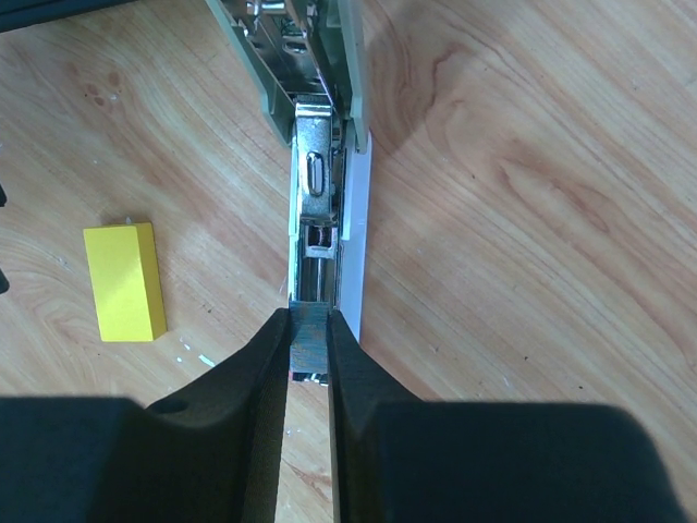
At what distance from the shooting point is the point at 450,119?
6.89 inches

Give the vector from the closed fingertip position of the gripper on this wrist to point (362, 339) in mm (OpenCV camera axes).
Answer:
(18, 14, 48)

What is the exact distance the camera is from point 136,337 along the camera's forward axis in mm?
196

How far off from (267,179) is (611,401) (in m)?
0.164

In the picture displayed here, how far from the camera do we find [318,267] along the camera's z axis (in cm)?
14.8

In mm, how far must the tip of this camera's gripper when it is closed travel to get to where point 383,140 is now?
76

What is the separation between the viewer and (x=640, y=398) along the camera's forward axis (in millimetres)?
189

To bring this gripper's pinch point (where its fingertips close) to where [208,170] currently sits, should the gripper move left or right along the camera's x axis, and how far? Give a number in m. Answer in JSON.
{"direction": "left", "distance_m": 0.045}

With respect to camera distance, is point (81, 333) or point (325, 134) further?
point (81, 333)

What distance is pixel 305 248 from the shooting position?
5.77 inches

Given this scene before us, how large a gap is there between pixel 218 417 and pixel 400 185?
13.3 cm

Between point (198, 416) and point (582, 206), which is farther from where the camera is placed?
point (582, 206)

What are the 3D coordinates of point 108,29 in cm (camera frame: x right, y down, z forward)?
(-9.7, -9.3, 18.2)

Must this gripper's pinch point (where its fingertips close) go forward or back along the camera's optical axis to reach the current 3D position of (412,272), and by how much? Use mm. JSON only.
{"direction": "forward", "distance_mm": 40}

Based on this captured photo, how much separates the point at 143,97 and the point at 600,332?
8.05 inches

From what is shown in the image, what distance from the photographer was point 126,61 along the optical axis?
7.24 inches

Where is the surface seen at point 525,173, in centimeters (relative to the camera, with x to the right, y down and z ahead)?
(6.5, -3.3, 17.6)

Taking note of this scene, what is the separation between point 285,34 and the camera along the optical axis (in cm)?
10.0

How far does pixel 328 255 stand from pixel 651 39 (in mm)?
133

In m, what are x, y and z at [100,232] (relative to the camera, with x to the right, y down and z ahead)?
(-0.102, -0.012, 0.188)

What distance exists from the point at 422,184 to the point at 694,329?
0.381 ft

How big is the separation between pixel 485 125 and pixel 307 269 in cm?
8.6

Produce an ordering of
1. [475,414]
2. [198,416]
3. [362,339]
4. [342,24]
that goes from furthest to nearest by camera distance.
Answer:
1. [362,339]
2. [342,24]
3. [198,416]
4. [475,414]

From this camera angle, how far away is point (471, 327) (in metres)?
0.191

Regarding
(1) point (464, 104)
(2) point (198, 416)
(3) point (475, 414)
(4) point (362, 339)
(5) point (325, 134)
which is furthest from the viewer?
(4) point (362, 339)

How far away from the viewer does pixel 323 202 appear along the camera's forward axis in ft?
0.468

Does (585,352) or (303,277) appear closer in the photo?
(303,277)
